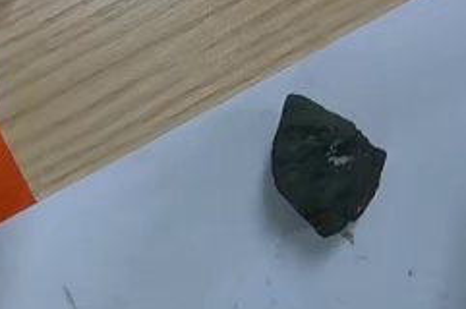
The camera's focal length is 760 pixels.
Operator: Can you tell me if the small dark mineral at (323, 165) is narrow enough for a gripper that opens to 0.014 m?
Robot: No
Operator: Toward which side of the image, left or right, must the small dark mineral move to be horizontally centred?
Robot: left
